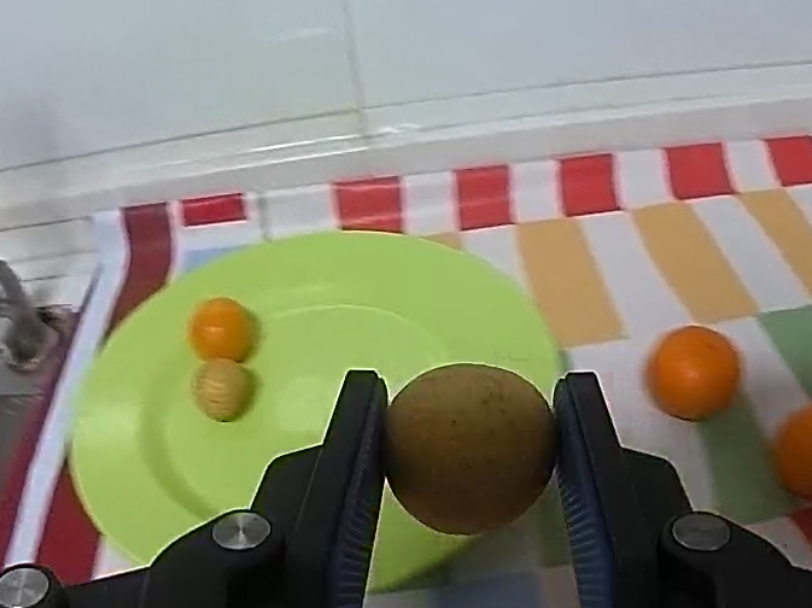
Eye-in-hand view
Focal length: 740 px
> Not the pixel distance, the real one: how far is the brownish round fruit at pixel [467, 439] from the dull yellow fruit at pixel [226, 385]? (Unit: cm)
22.9 centimeters or so.
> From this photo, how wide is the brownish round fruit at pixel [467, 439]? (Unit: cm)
2.6 centimeters or so.
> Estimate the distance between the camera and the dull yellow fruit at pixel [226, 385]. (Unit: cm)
Approximately 30.4 centimeters.
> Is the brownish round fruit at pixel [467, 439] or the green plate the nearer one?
The brownish round fruit, I think.
